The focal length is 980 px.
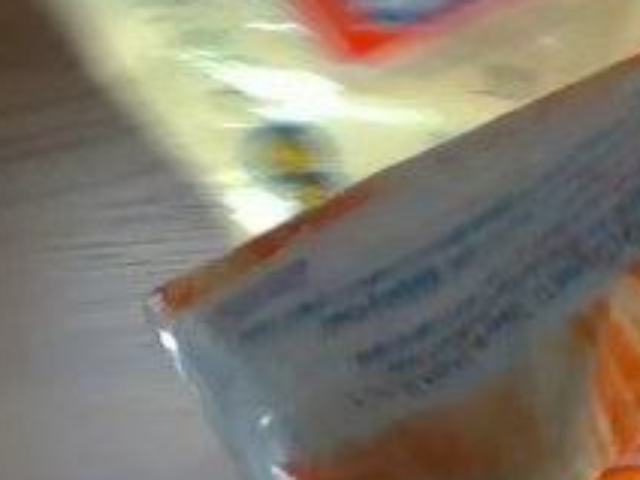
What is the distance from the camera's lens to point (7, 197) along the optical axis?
23.7cm

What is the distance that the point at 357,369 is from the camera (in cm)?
7.3

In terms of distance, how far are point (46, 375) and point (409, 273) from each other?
21.2 centimetres

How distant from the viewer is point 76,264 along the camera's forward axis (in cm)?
24.2

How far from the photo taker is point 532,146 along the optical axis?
0.087m

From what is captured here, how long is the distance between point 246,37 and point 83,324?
100 mm

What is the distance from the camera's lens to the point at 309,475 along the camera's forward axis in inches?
2.75

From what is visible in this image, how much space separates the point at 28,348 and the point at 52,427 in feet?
0.098

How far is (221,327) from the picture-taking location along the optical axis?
0.261 feet

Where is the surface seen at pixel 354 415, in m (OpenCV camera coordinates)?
(0.003, 0.013, 0.071)

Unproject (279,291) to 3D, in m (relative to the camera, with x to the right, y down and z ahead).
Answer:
(-0.003, 0.004, 0.080)

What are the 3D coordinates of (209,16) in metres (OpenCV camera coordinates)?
(-0.020, -0.042, 0.189)

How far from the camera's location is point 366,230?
0.083 metres

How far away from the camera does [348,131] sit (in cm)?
19.3

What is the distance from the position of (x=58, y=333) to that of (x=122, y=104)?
78 mm

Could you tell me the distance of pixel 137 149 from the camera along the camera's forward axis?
21.5 cm
